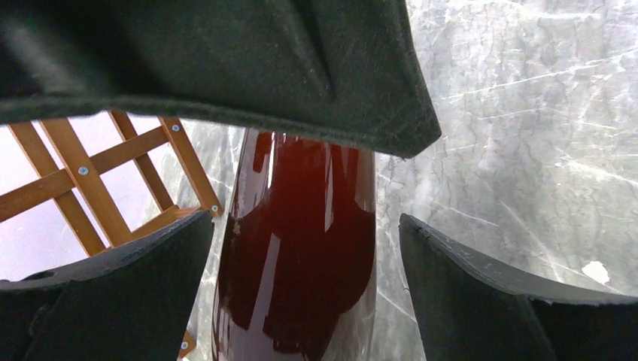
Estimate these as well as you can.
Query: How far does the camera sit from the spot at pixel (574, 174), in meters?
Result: 0.176
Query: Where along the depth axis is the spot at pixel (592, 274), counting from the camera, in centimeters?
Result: 15.8
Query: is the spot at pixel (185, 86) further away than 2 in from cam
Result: yes
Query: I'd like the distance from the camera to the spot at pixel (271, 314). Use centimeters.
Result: 11.0
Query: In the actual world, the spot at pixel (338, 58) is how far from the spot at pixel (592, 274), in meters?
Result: 0.172
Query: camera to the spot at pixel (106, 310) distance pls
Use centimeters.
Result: 7.5
